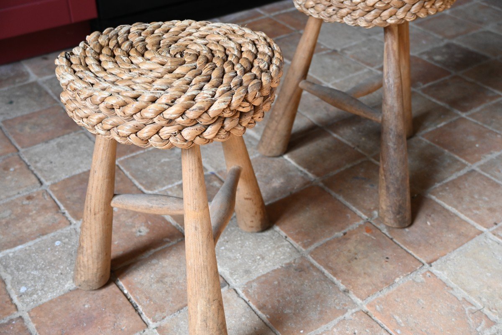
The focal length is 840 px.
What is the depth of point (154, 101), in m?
1.240
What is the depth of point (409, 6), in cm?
150.7
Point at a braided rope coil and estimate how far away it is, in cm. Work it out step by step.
Position in the image: (170, 82)
Edges: (63, 88), (280, 76)
Size in the image = sqrt((280 - 63)^2 + (88 - 76)^2) = 217 px
Physical size ≈ 33.2 cm
Distance from the camera = focal length * physical size / size in the image = 840 * 33.2 / 217 = 128.5 cm
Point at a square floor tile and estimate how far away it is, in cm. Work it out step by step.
Position in the image: (364, 260)
Edges: (311, 253), (418, 267)
Size in the image = sqrt((418 - 311)^2 + (267 - 253)^2) = 108 px
Physical size ≈ 20.9 cm
Distance from the camera = focal length * physical size / size in the image = 840 * 20.9 / 108 = 162.6 cm
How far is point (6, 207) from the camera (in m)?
1.744
